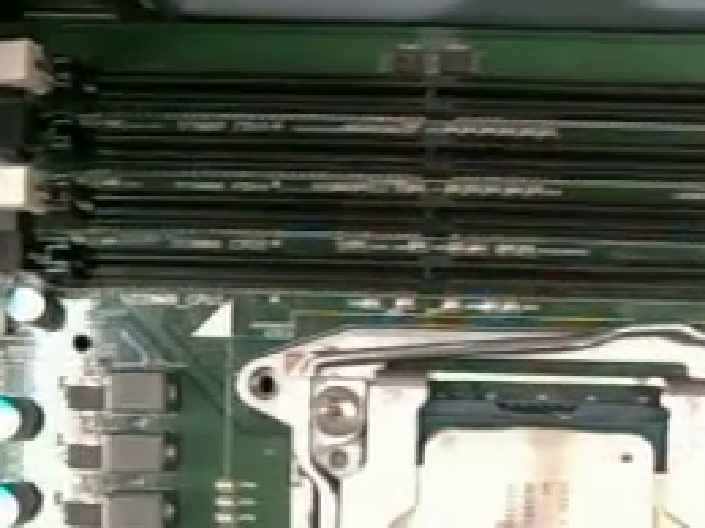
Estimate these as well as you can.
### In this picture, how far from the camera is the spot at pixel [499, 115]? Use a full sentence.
The camera's distance to the spot at pixel [499, 115] comes out to 19.4 centimeters.

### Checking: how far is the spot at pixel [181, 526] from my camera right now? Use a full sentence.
The spot at pixel [181, 526] has a depth from the camera of 18.3 centimeters.

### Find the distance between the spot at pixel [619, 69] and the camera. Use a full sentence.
From where the picture was taken, the spot at pixel [619, 69] is about 19.6 centimeters away.

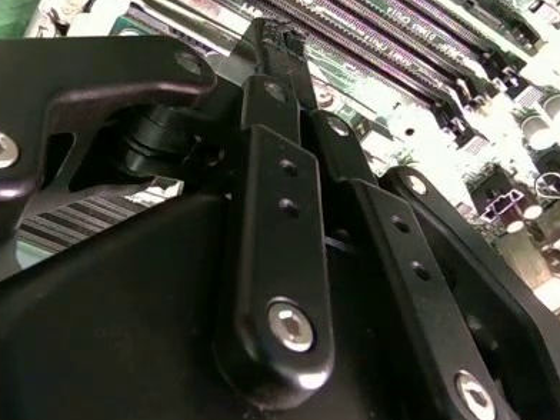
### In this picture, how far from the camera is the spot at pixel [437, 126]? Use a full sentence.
The camera's distance to the spot at pixel [437, 126] comes out to 17.7 centimeters.

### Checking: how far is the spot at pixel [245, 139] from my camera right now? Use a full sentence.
The spot at pixel [245, 139] has a depth from the camera of 10.2 centimeters.

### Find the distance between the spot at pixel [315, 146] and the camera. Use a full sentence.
From where the picture was taken, the spot at pixel [315, 146] is about 12.4 centimeters away.

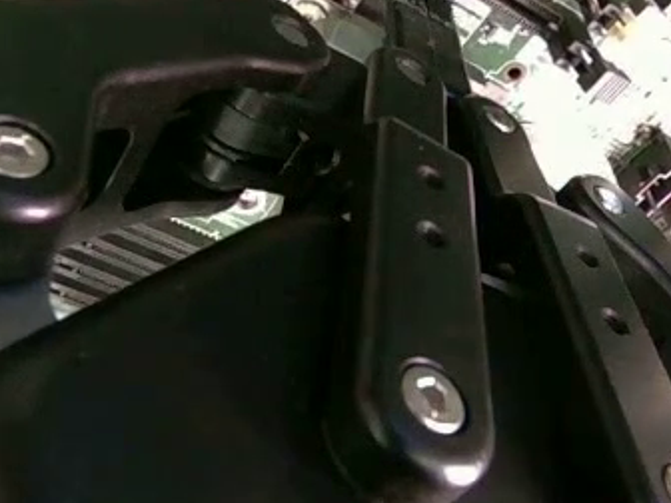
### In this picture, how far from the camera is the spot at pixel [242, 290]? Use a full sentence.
The camera's distance to the spot at pixel [242, 290] comes out to 7.9 centimeters.

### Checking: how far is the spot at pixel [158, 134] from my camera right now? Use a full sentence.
The spot at pixel [158, 134] has a depth from the camera of 10.3 centimeters.

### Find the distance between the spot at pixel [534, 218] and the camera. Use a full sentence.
From where the picture was taken, the spot at pixel [534, 218] is about 10.3 centimeters away.

